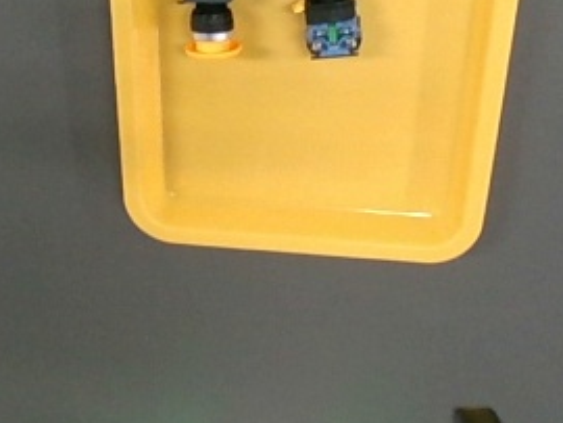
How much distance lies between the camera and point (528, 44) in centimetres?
54.8

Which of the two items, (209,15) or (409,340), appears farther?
(409,340)

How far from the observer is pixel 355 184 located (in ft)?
2.006

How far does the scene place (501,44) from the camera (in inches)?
20.55

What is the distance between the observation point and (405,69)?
0.563 m

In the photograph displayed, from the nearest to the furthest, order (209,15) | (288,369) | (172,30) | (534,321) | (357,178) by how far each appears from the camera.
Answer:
(209,15), (172,30), (357,178), (534,321), (288,369)

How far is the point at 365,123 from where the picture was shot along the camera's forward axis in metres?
0.587

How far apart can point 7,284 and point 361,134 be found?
13.04 inches

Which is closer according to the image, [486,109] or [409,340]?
[486,109]

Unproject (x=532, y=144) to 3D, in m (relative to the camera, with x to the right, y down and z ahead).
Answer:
(0.180, -0.049, 0.584)

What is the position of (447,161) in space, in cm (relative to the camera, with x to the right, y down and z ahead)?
(12.1, -3.8, 59.5)

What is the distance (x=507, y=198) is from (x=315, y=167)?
0.145 metres

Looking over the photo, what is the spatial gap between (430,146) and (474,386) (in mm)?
227

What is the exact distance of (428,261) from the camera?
612mm

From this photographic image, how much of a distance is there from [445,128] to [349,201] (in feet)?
0.301

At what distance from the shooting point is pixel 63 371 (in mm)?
730

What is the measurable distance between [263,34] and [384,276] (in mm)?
218

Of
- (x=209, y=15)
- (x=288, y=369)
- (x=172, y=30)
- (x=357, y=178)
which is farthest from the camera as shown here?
(x=288, y=369)

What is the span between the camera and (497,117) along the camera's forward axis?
548 millimetres

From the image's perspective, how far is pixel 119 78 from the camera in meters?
0.557

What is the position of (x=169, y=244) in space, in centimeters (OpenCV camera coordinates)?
(-9.0, 2.6, 65.4)

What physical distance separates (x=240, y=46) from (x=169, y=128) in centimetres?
9.3

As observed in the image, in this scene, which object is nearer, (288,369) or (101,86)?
(101,86)
